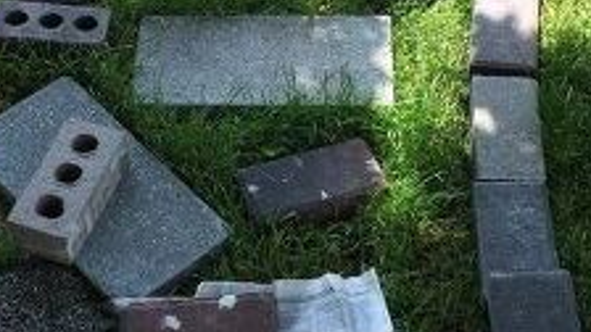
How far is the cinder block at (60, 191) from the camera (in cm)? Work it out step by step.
Opposite edges: (108, 123), (32, 254)
Physical size ≈ 33.5 cm
Apparent size = √((108 − 32)² + (254 − 123)²) = 151 px
Focal length ≈ 1420 px
Distance = focal length × physical size ÷ apparent size = 1420 × 33.5 ÷ 151 = 315.0 cm
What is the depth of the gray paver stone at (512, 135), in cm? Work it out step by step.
Opposite edges: (508, 75), (508, 182)
Physical size ≈ 25.1 cm
Apparent size = 182 − 75 = 107 px
Distance = focal length × physical size ÷ apparent size = 1420 × 25.1 ÷ 107 = 333.1 cm
